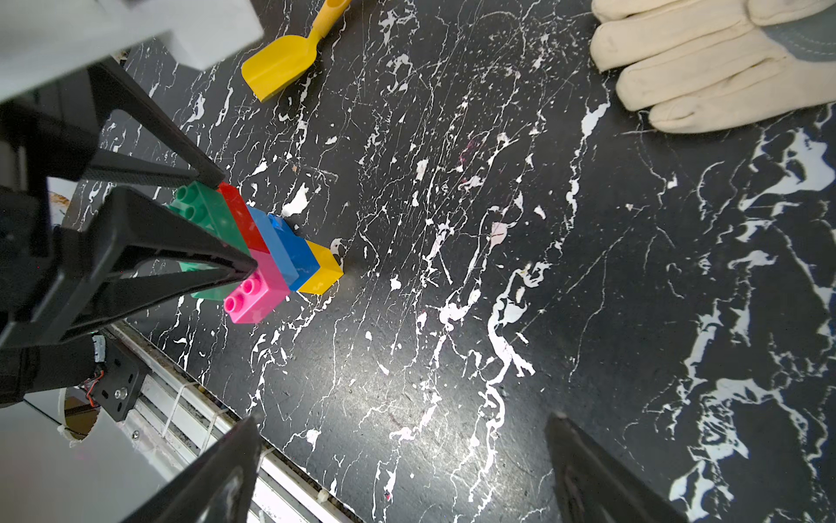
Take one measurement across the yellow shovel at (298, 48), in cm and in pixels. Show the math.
Actual size ~ 12.4 cm
Edge pixels: (249, 86), (336, 20)
Apparent size = sqrt((336 - 249)**2 + (86 - 20)**2) = 109 px
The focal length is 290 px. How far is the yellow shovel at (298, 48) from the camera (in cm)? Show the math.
Depth = focal length * actual size / apparent size = 290 * 12.4 / 109 = 33.0 cm
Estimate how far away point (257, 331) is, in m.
0.319
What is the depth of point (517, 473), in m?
0.216
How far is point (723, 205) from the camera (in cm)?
19.8
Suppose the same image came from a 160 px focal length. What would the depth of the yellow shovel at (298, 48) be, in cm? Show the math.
Depth = focal length * actual size / apparent size = 160 * 12.4 / 109 = 18.2 cm
